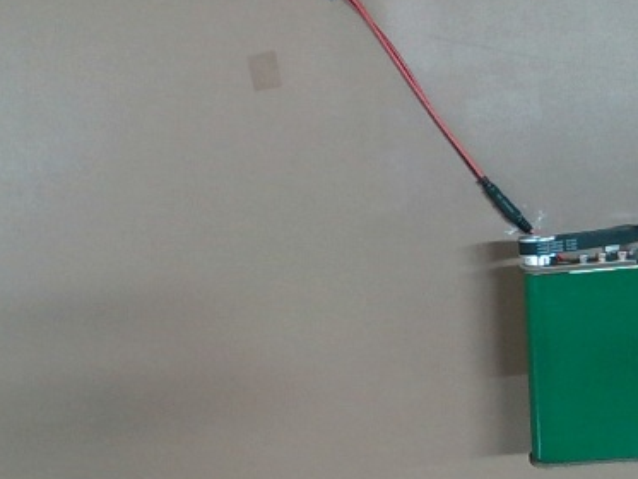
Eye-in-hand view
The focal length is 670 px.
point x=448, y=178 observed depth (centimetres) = 55.9
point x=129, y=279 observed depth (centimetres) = 56.9
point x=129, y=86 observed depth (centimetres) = 55.2
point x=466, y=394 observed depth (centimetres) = 57.9
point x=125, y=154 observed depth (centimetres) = 55.8
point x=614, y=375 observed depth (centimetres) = 50.4
